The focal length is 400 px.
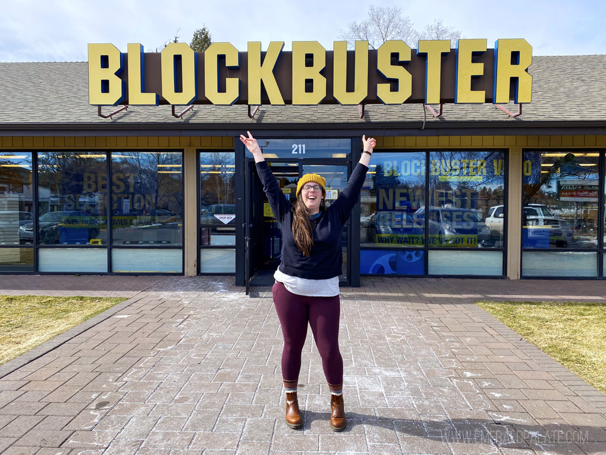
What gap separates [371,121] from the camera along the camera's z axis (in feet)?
24.8

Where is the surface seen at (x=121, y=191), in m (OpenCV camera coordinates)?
(-4.08, -0.82, 8.86)

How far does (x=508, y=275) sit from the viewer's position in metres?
8.61

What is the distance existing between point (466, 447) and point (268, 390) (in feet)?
5.34

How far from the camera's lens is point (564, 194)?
8625 mm

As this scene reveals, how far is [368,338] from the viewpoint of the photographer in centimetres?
483

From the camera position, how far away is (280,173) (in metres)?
8.70

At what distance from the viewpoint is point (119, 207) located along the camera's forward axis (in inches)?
349

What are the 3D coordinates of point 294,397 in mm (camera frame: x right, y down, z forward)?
(-65, 1285, 2984)

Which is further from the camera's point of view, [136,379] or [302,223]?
[136,379]

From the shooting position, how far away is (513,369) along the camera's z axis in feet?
13.0

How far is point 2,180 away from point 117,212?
280cm

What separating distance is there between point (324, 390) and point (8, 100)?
34.5 feet

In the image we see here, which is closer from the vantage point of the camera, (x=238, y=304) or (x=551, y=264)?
(x=238, y=304)

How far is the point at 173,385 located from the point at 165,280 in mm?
5072

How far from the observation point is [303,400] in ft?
11.0

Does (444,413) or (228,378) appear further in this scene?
(228,378)

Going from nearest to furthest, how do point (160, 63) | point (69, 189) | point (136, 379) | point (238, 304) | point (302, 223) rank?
1. point (302, 223)
2. point (136, 379)
3. point (238, 304)
4. point (160, 63)
5. point (69, 189)

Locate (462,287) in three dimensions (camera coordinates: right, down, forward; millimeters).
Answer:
(3122, 1176, 7734)

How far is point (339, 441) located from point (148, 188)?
754 cm

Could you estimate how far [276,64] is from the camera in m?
7.41

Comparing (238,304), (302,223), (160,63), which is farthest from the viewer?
(160,63)

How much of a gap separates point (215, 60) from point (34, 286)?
5.59m
